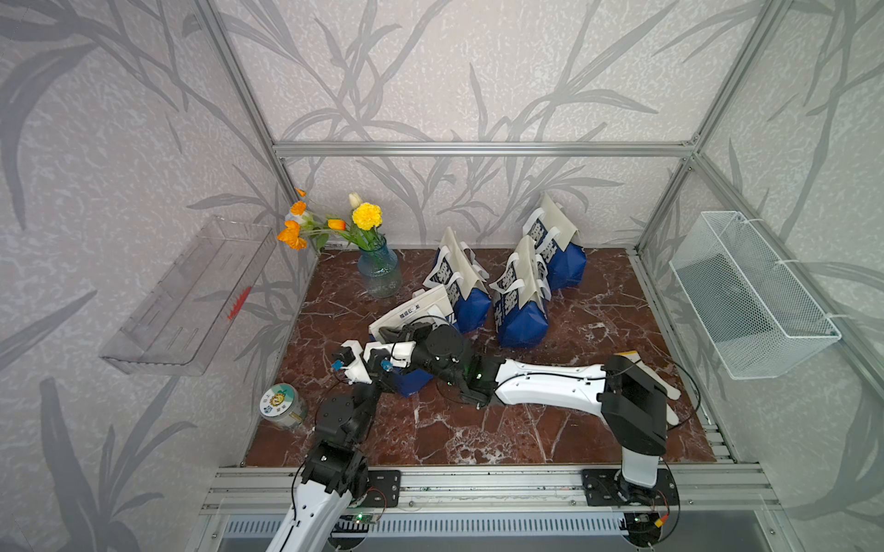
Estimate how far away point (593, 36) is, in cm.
77.6
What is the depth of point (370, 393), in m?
0.676
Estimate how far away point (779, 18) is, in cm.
71.7
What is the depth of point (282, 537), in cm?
51.7
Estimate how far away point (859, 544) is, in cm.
58.7
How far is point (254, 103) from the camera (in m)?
0.856
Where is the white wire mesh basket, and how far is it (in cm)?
(727, 301), 107.1 cm
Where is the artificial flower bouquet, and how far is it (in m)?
(299, 224), 0.923 m
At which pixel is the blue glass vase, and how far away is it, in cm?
(379, 273), 101.0 cm
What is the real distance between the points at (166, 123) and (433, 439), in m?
0.868
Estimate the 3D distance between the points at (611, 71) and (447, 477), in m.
1.049
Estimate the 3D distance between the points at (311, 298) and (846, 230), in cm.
128.6
